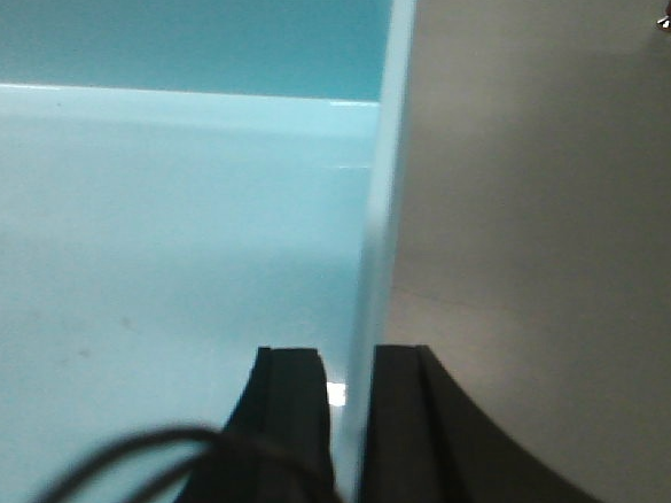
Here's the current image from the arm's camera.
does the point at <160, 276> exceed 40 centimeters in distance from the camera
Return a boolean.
False
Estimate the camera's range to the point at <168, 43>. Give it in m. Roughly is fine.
About 0.20 meters
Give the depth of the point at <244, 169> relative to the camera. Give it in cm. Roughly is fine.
About 22 centimeters
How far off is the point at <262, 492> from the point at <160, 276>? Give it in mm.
About 146 millimeters
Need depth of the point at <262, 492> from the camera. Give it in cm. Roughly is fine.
About 8 centimeters
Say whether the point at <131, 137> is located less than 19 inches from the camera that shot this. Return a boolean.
True
